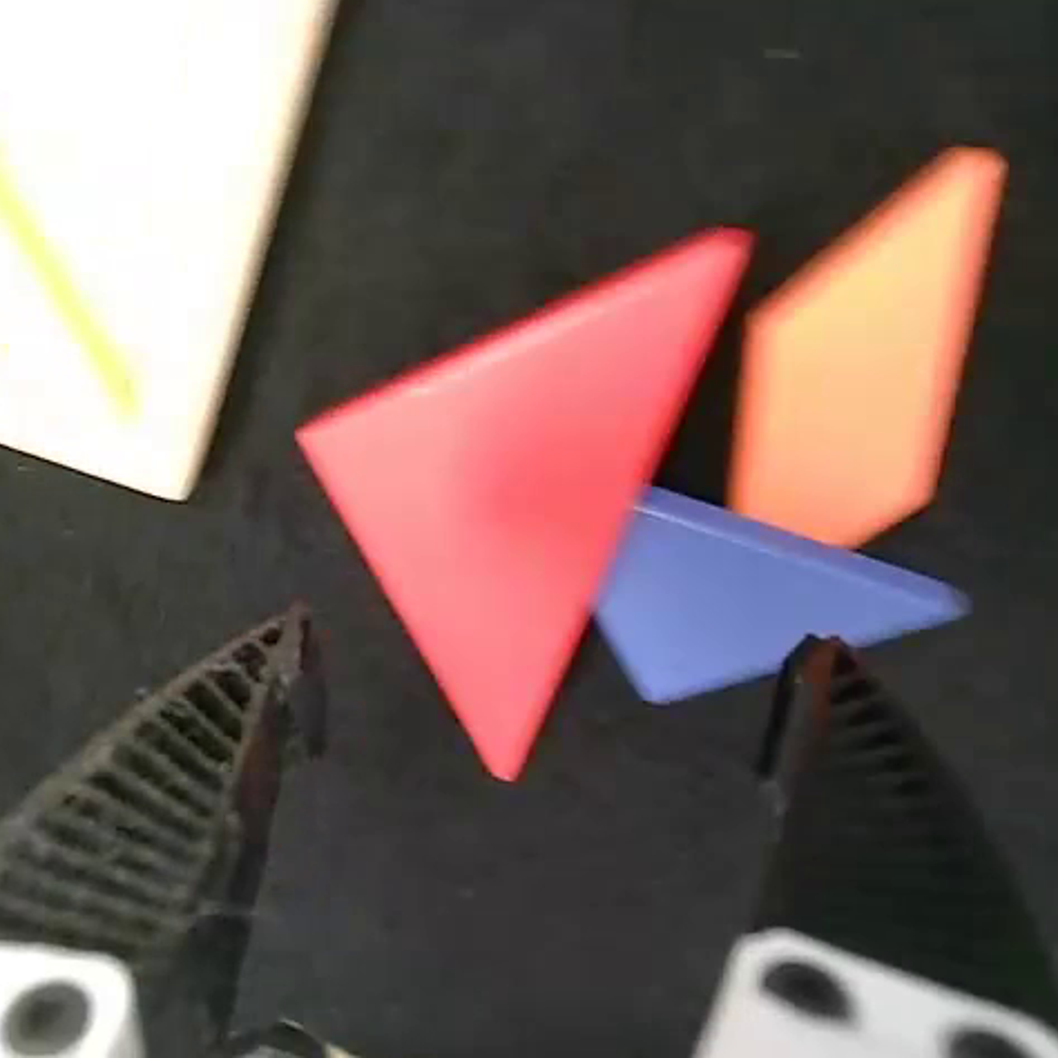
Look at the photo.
> Does a 2 cm opening suffice to grasp the orange parallelogram at pixel (860,356) across its width? Return JSON.
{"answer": false}
> length the orange parallelogram at pixel (860,356) please
(in centimeters) Round it. Return JSON.
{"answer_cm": 5}
